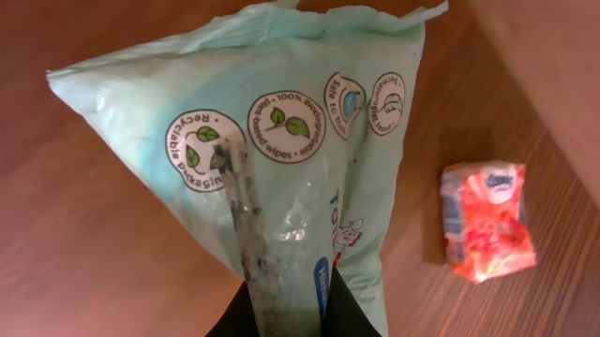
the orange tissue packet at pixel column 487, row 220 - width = 5.3 cm
